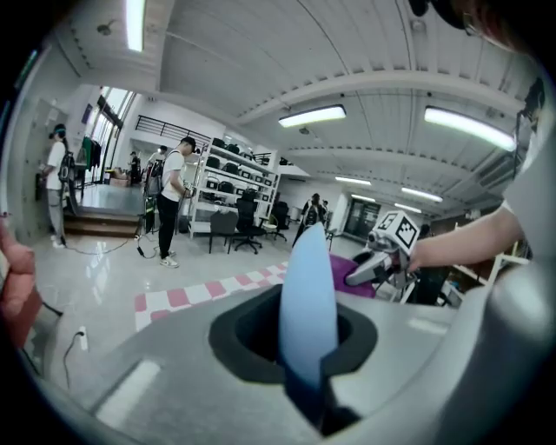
camera to the surface at (264, 190) distance pls
Answer in a sentence. The image puts the surface at (264, 190) at a depth of 11.2 feet.
the depth at the surface at (271, 255)? Answer in a sentence. The distance from the camera to the surface at (271, 255) comes out to 8.4 feet.
I'd like the distance from the camera to the surface at (323, 109). Answer in a sentence. From the lens, the surface at (323, 109) is about 4.8 feet away.
Estimate the distance between the camera and the surface at (244, 125). Answer in a sentence. The distance from the camera to the surface at (244, 125) is 9.3 feet.
need distance the surface at (264, 190) to the surface at (323, 109)
Answer in a sentence. Going straight from the surface at (264, 190) to the surface at (323, 109) covers 7.8 feet.
